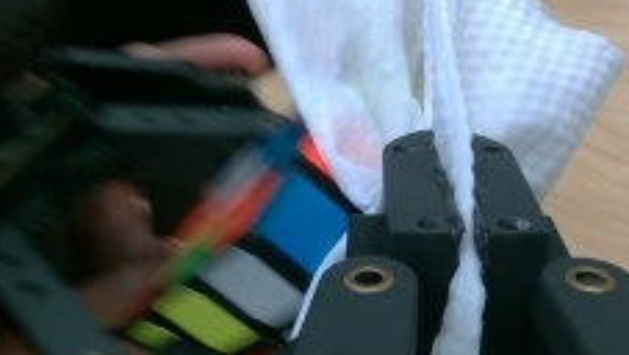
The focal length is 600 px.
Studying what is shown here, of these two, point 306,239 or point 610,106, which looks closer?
point 306,239

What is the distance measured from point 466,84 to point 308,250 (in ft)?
0.193

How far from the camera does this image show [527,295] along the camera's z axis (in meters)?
0.075

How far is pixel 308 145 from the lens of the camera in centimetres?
15.8

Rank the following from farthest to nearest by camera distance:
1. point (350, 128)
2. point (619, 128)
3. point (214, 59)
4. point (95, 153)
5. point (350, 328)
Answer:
point (619, 128)
point (214, 59)
point (95, 153)
point (350, 128)
point (350, 328)

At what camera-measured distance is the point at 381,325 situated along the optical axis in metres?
0.062

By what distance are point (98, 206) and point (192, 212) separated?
2.9 cm

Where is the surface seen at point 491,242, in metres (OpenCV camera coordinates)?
(0.022, 0.008, 0.074)

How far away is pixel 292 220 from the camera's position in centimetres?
15.3

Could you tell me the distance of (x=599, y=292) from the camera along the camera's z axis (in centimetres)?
6.4

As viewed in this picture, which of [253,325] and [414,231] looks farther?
[253,325]

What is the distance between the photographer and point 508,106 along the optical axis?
117 millimetres

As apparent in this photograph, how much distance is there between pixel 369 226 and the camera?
0.278 feet

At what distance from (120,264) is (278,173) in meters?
0.071

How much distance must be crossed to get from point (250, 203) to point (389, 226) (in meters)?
0.079

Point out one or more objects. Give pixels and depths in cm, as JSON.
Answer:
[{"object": "white wet wipe", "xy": [430, 48], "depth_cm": 11.4}, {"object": "scrambled puzzle cube", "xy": [253, 262], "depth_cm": 15.1}]

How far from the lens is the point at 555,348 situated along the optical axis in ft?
0.207

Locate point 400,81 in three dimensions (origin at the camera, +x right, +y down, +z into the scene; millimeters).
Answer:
(19, -21, 128)
